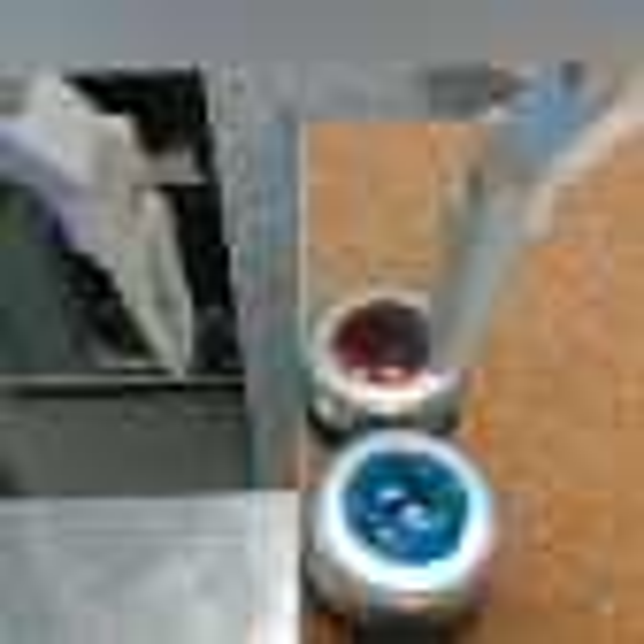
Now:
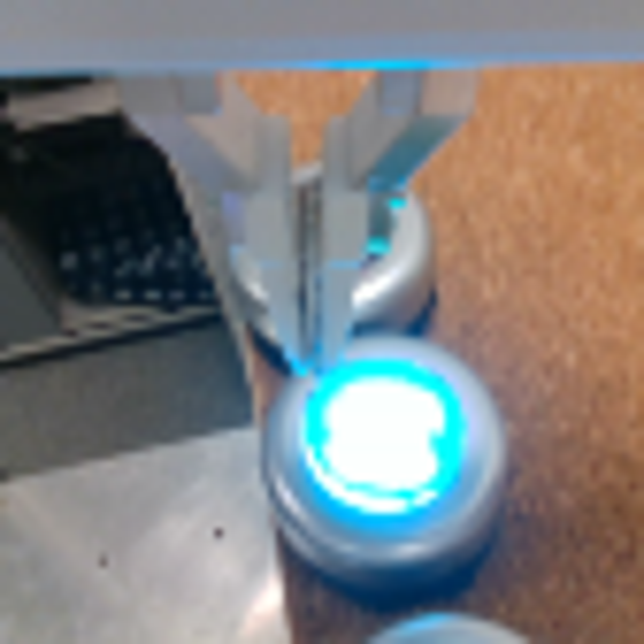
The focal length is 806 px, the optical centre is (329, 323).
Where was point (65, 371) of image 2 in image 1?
[82, 410]
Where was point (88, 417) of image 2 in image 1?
[94, 459]
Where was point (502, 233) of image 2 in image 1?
[522, 369]
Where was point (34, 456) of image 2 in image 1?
[35, 486]
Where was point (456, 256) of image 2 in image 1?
[482, 380]
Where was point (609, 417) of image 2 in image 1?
[584, 534]
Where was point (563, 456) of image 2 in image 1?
[542, 557]
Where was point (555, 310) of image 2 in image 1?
[555, 439]
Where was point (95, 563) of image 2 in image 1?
[94, 595]
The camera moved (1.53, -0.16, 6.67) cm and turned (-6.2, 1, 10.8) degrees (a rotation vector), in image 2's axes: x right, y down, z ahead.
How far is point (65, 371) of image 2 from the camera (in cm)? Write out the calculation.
Same point in image 1: (82, 410)
Lens distortion: small
Without the rotation = (82, 410) rotated by (6.2, -1, -10.8) degrees = (81, 369)
Parallax in x = 81 - 65 = 16 px
Pixels from centre = 81 - 329 = -248 px
Depth = (focal length · move right - pixels from centre · move ahead) / parallax = (806 · 1.53 - (-248) · 6.67) / 16 = (1233.18 - (-1654.16)) / 16 = 2887.34 / 16 = 180.5 cm
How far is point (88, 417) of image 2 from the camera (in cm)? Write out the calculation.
Same point in image 1: (94, 459)
Lens distortion: small
Without the rotation = (94, 459) rotated by (6.2, -1, -10.8) degrees = (104, 414)
Parallax in x = 104 - 88 = 16 px
Pixels from centre = 104 - 329 = -225 px
Depth = (focal length · move right - pixels from centre · move ahead) / parallax = (806 · 1.53 - (-225) · 6.67) / 16 = (1233.18 - (-1500.75)) / 16 = 2733.93 / 16 = 170.9 cm
